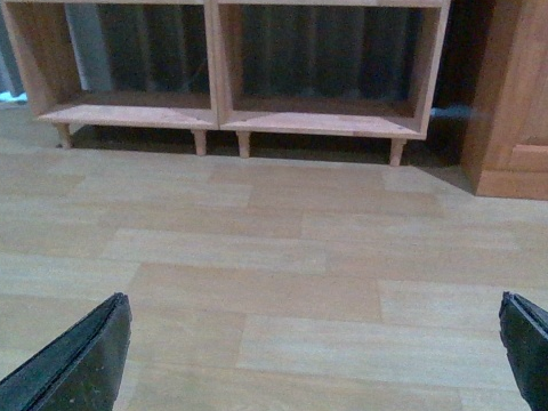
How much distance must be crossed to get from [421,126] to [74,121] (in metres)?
1.036

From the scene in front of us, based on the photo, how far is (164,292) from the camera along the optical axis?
0.867 meters

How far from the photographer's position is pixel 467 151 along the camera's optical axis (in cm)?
127.0

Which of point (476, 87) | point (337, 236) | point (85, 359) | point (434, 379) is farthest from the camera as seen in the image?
point (476, 87)

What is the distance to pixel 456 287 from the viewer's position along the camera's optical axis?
88.6 centimetres

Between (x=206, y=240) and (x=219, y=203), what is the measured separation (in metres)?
0.153

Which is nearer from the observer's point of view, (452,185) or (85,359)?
(85,359)

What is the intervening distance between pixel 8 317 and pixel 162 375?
1.049 ft

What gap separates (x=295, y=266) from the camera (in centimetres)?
93.6

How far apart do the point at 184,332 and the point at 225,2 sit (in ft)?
2.742

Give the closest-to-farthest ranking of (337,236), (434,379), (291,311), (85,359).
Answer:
1. (85,359)
2. (434,379)
3. (291,311)
4. (337,236)

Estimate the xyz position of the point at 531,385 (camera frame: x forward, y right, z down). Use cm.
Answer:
(8.9, 5.1, 3.6)

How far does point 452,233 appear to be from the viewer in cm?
104.5

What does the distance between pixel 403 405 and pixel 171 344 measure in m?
0.381

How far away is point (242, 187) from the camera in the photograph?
3.966ft

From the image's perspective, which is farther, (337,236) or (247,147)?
(247,147)

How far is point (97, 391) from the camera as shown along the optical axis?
0.085 metres

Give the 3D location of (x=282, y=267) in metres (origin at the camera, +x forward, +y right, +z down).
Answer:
(0.932, 0.017, 0.127)

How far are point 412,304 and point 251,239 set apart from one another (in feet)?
1.205

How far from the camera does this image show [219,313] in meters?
0.822

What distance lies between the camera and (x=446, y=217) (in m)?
1.103

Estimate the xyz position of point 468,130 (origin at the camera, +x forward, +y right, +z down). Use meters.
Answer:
(1.261, 0.542, -0.208)

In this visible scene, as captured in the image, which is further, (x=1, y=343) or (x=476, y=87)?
(x=476, y=87)
